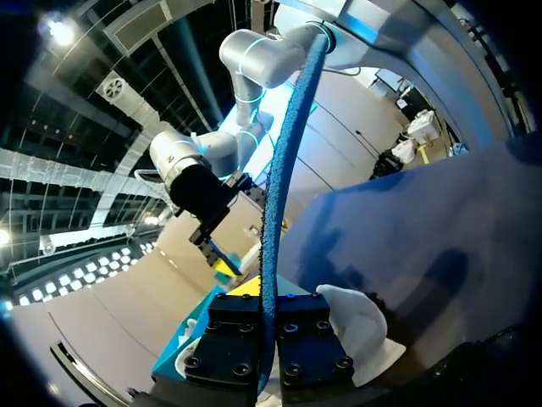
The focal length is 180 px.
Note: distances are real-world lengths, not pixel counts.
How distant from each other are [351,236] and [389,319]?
255mm

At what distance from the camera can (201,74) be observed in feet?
12.555

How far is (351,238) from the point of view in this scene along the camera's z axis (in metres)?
0.385

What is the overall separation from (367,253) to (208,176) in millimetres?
305

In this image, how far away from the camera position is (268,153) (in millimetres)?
1720

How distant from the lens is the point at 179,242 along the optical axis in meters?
2.416

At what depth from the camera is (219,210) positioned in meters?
0.266

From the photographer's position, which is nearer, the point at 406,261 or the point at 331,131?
the point at 406,261

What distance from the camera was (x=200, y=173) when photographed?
0.721 ft

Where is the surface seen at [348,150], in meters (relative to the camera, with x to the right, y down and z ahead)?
(1.044, -0.754, 2.119)

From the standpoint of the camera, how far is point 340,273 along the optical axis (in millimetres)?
329

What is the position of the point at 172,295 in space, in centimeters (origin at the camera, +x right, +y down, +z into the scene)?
(-136.9, 123.8, 204.4)

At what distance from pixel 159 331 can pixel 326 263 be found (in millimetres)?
2174

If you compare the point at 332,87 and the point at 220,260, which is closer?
the point at 220,260

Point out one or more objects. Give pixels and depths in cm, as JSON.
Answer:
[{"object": "shoe", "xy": [360, 326], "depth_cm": 10.9}, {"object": "insole", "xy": [279, 187], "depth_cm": 6.7}]

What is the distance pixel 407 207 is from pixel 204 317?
57.0cm

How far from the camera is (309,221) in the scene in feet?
2.595

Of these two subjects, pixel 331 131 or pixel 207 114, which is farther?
pixel 207 114
